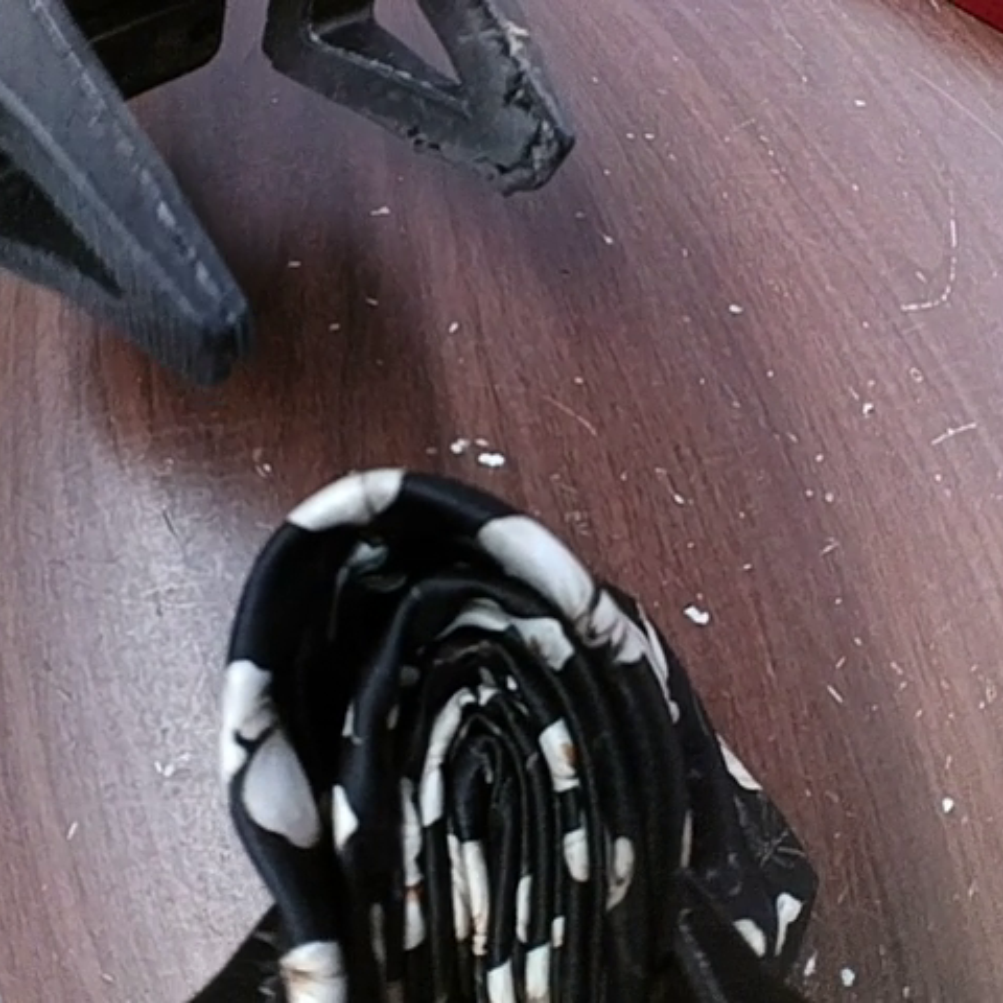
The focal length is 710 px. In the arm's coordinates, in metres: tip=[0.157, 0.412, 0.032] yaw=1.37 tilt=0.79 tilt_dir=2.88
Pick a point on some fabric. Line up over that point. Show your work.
Fabric: at (492, 803)
Spot straight below the gripper: (490, 879)
Offset right in the picture: about 0.000 m
Offset up in the picture: about 0.011 m
Picture right, in the arm's axes = (cos(yaw), sin(yaw)) = (cos(1.37), sin(1.37)) = (0.199, 0.980)
Picture up, in the arm's axes = (-sin(yaw), cos(yaw)) = (-0.980, 0.199)
Move = offset right * picture right + offset up * picture up = 0.000 * (0.199, 0.980) + 0.011 * (-0.980, 0.199) = (-0.011, 0.002) m
New position = tip + move = (0.157, 0.412) + (-0.011, 0.002) = (0.146, 0.414) m
Length of the move = sqrt((-0.011)^2 + 0.002^2) = 0.011 m
Lined up to begin with (within 0.02 m)? 0.011 < 0.02, so yes
